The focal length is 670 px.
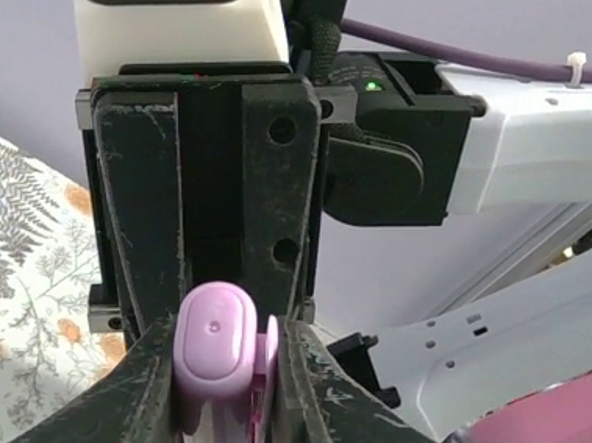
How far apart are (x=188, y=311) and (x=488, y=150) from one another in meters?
0.205

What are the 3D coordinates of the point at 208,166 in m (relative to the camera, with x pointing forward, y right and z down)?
(0.187, -0.025, -0.015)

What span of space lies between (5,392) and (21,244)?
0.148m

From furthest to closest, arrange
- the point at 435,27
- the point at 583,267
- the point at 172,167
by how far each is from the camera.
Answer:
the point at 435,27 > the point at 583,267 > the point at 172,167

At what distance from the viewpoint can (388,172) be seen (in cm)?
27.0

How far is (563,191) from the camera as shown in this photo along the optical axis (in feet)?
1.045

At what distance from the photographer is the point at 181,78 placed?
0.180 meters

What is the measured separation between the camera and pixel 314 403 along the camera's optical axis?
0.093m

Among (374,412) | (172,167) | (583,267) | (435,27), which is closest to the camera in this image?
(374,412)

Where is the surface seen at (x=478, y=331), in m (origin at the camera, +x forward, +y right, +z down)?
(0.399, 0.106, 0.065)

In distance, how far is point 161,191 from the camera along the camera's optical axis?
0.574 ft

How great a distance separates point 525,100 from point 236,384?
0.746ft

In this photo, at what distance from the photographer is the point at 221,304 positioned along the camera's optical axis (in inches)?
4.66

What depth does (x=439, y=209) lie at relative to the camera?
30.1 cm

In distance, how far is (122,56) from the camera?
0.608 ft

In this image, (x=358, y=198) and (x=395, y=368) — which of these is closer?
(x=358, y=198)

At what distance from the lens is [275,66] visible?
0.189 m

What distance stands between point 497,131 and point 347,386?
0.692 feet

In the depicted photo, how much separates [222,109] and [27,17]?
472 mm

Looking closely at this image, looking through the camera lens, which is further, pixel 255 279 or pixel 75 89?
pixel 75 89

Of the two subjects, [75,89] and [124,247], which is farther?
[75,89]

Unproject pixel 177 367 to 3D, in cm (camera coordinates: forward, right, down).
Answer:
(11.4, -2.1, 2.5)
